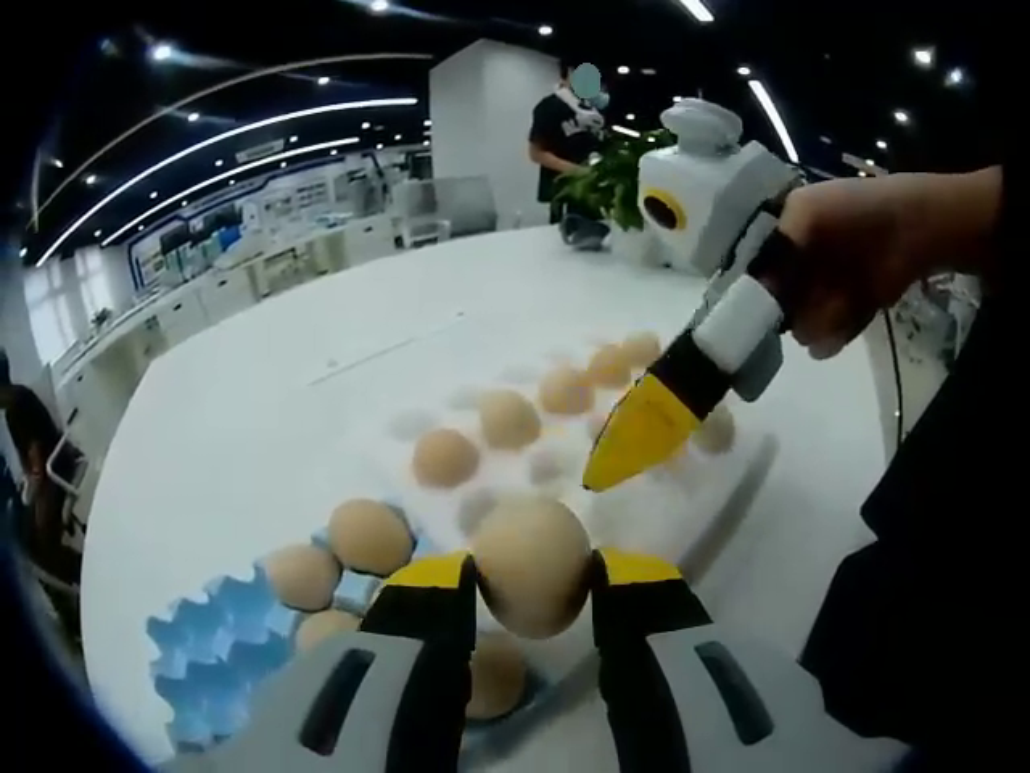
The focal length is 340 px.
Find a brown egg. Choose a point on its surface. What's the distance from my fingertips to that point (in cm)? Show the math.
Where the fingertips would meet: pixel (519, 524), depth ≈ 12.4 cm
Brown egg: pixel (444, 462), depth ≈ 20.0 cm
Forward = object depth - fingertip depth = 20.0 - 12.4 = 7.6 cm
Right of the fingertips ≈ -4.6 cm
Down from the fingertips ≈ -0.8 cm
Straight-line distance = √(forward² + right² + down²) = √(7.6² + (-4.6)² + (-0.8)²) = 8.9 cm
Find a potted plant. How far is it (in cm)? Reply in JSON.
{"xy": [605, 189], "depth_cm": 67.9}
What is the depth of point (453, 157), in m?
2.895
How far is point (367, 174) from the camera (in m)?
3.628
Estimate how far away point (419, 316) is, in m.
0.506
